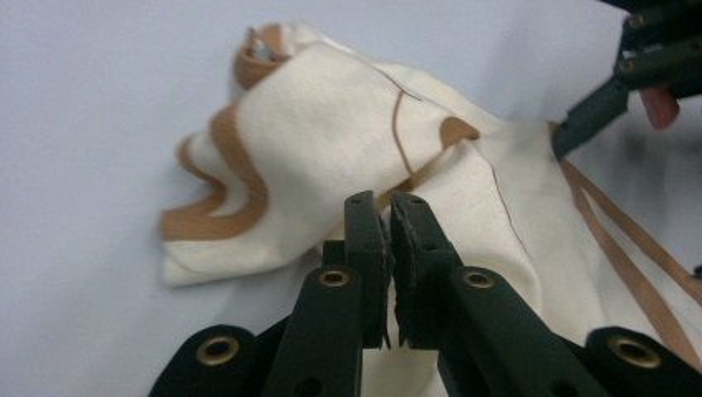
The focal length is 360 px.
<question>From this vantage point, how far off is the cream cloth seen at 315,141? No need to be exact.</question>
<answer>132 millimeters</answer>
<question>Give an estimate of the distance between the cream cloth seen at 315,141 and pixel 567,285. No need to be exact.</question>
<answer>140 millimeters</answer>
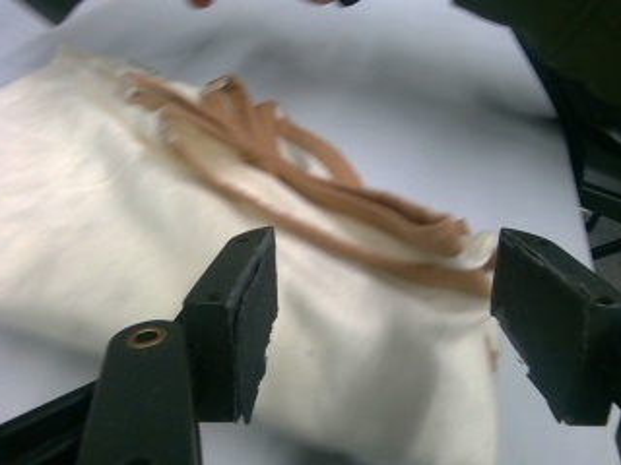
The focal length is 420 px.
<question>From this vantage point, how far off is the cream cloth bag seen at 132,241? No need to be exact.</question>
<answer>136 millimeters</answer>
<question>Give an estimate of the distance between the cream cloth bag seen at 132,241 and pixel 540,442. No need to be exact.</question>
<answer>154 millimeters</answer>
